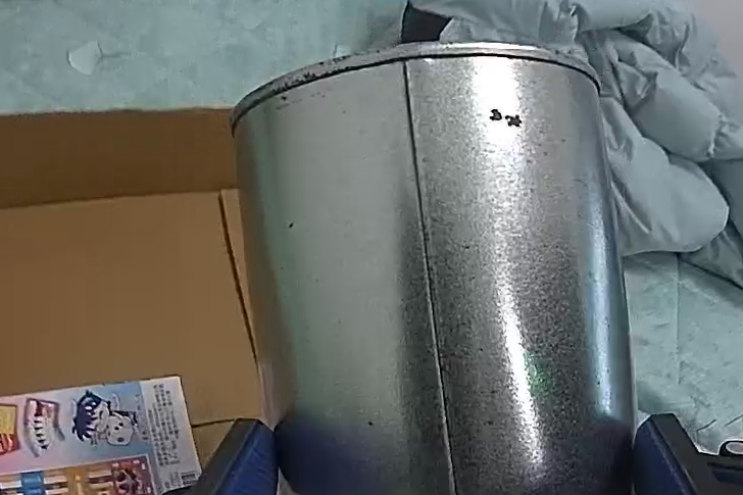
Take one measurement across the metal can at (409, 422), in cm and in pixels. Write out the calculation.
Physical size: about 6.6 cm
Endpoints: (279, 441), (630, 392)
Size in the image = sqrt((630 - 279)^2 + (441 - 392)^2) = 354 px
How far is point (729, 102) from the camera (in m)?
0.622
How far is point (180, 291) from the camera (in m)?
0.391
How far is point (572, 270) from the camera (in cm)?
10.8
